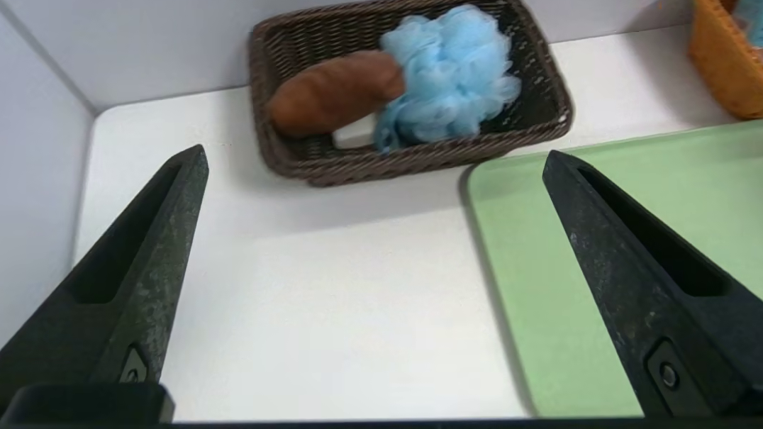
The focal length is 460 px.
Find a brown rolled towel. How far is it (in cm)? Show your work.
Position in the image: (333, 92)
Edges: (270, 123), (397, 64)
Apparent size = √((397 - 270)² + (123 - 64)²) = 140 px
True size ≈ 13.3 cm
Distance from the camera = focal length · true size / apparent size = 460 · 13.3 / 140 = 43.7 cm
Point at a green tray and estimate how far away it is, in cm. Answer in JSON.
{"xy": [684, 193], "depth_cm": 48.0}
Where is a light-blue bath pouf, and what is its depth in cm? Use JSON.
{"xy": [449, 75], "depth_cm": 44.2}
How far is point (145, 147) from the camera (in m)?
0.556
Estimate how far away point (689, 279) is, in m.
0.083
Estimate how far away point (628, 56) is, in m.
0.584
